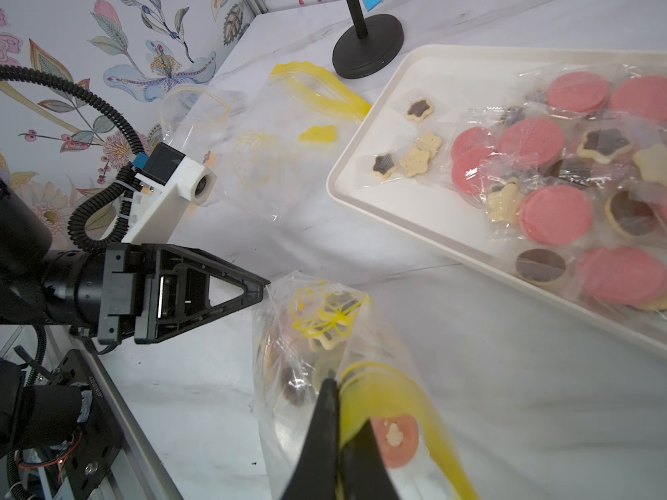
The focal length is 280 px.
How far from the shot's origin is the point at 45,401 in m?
0.33

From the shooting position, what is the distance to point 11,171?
0.47 meters

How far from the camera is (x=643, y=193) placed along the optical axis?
0.615 feet

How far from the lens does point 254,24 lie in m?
0.64

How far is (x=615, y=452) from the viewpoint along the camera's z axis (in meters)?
0.18

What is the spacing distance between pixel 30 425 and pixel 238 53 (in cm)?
67.2

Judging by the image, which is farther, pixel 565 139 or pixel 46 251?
pixel 565 139

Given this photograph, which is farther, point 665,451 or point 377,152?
point 377,152

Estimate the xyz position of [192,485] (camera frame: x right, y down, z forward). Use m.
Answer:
(-0.139, 0.216, 0.284)

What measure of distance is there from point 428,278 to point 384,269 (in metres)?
0.04

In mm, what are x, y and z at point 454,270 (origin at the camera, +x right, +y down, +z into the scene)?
(109, 16, 254)

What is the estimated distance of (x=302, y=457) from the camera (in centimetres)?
6.6

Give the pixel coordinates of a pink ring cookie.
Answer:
[397, 437]

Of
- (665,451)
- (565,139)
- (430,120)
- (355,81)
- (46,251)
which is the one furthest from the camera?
(355,81)

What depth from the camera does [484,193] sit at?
0.25 metres

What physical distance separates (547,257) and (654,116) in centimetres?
12.2

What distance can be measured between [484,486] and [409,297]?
131mm

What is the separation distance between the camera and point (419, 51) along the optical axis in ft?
1.14
